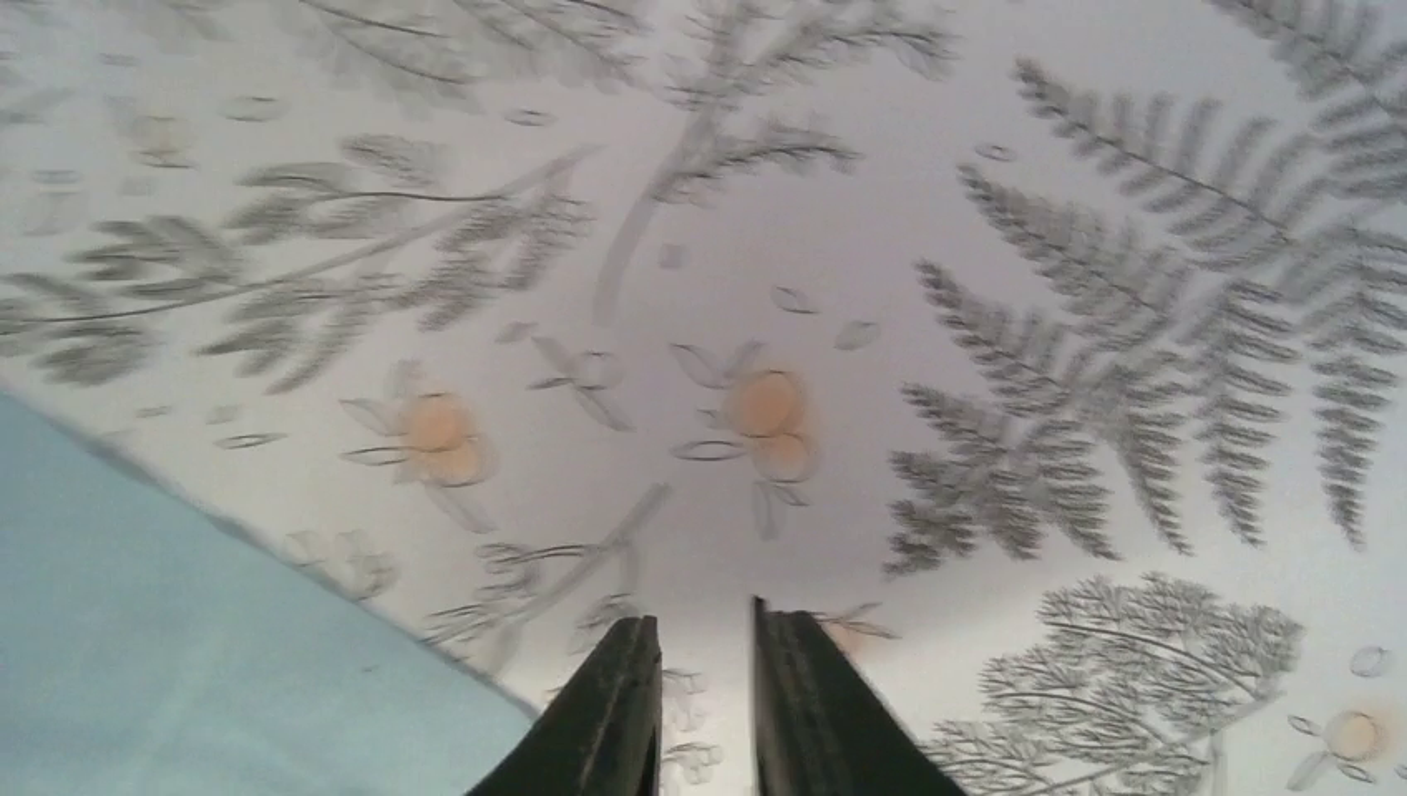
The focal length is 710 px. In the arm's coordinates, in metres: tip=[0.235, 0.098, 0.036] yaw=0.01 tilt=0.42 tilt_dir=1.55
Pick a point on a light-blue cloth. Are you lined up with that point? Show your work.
Light-blue cloth: pixel (203, 679)
Where the gripper would land: (720, 594)
Gap right in the picture ≈ -0.092 m
Gap up in the picture ≈ -0.015 m
Picture right, in the arm's axes = (cos(yaw), sin(yaw)) = (cos(0.01), sin(0.01)) = (1.000, 0.010)
Picture up, in the arm's axes = (-sin(yaw), cos(yaw)) = (-0.010, 1.000)
Move = gap right · picture right + gap up · picture up = -0.092 · (1.000, 0.010) + (-0.015) · (-0.010, 1.000) = (-0.092, -0.016) m
Target = tip + move = (0.235, 0.098) + (-0.092, -0.016) = (0.143, 0.082) m
Distance to move = √((-0.092)² + (-0.016)²) = 0.093 m
Lined up (within 0.02 m)? 0.093 ≥ 0.02, so no
